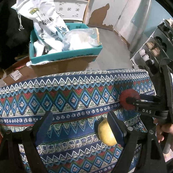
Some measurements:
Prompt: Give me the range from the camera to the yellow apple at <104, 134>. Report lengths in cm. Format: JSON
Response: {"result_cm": 16.8}

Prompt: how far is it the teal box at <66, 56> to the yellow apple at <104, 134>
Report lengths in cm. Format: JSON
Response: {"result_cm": 32.6}

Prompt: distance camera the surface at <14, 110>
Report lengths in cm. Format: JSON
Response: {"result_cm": 14.9}

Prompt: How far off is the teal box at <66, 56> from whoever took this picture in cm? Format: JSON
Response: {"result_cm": 33.4}

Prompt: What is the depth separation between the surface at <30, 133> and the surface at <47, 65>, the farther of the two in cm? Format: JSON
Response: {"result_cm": 27.6}

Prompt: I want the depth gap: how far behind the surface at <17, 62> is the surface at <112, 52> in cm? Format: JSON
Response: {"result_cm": 55.2}

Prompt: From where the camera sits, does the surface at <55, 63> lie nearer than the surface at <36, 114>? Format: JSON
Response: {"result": false}

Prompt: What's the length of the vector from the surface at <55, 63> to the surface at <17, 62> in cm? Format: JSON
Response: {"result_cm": 41.0}

